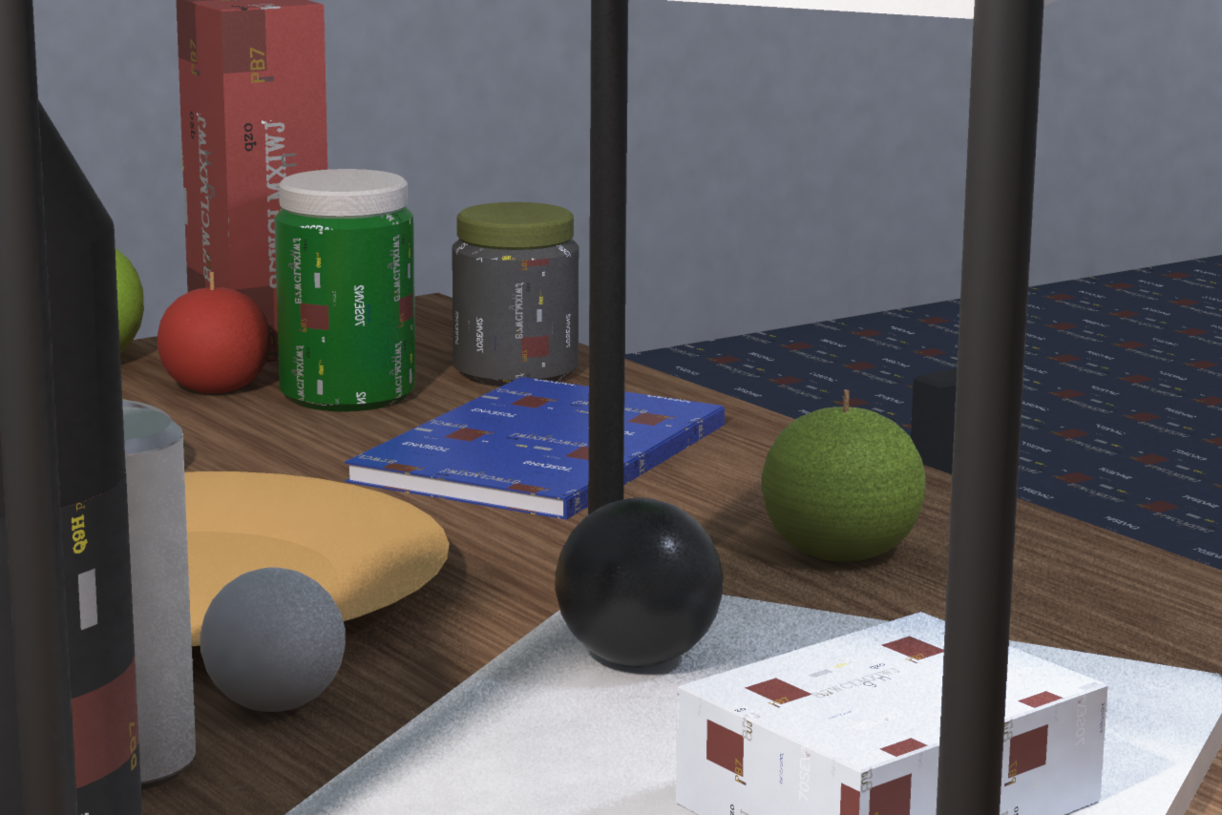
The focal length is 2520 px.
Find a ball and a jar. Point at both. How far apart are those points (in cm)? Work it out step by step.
Ball: at (639, 582), depth ~ 96.6 cm
Jar: at (515, 293), depth ~ 143.7 cm
Gap in the image plane ~ 14.8 cm
Depth gap = 143.7 - 96.6 = 47.1 cm
Straight-line distance = sqrt(gap in the image plane**2 + depth gap**2) = sqrt(14.8**2 + 47.1**2) = 49.4 cm
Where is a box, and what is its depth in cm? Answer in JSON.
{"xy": [876, 730], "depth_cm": 83.0}
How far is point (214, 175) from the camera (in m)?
1.483
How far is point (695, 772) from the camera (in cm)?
86.7
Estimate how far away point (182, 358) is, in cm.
141.2
